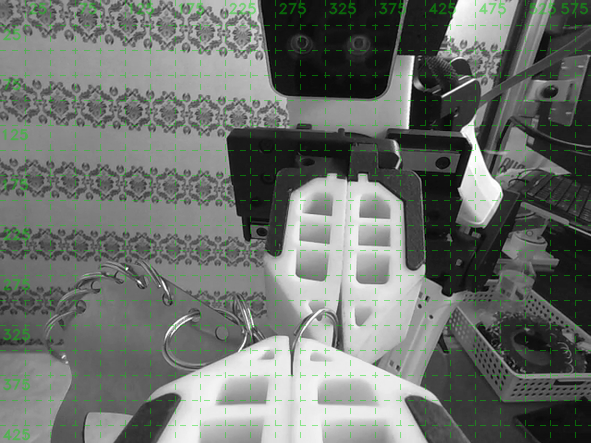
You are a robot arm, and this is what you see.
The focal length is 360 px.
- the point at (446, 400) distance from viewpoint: 70.7 cm
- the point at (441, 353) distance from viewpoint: 82.6 cm
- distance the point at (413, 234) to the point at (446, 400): 73.1 cm
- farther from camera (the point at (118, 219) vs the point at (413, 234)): the point at (118, 219)
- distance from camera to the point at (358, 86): 12.8 cm
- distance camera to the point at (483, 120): 69.7 cm
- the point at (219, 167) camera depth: 67.7 cm
